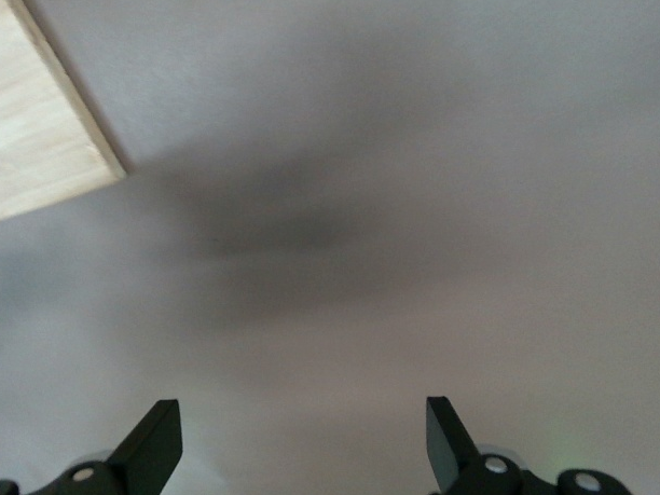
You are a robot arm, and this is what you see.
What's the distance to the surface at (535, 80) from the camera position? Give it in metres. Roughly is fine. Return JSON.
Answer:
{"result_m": 0.29}
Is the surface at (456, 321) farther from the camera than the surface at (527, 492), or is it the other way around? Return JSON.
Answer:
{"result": "surface at (456, 321)"}
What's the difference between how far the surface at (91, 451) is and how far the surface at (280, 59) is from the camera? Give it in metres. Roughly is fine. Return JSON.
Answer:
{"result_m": 0.43}
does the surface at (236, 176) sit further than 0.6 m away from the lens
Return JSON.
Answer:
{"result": false}
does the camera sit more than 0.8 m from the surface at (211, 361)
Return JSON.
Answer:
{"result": false}
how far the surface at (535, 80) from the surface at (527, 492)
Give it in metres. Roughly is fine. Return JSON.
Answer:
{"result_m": 0.27}
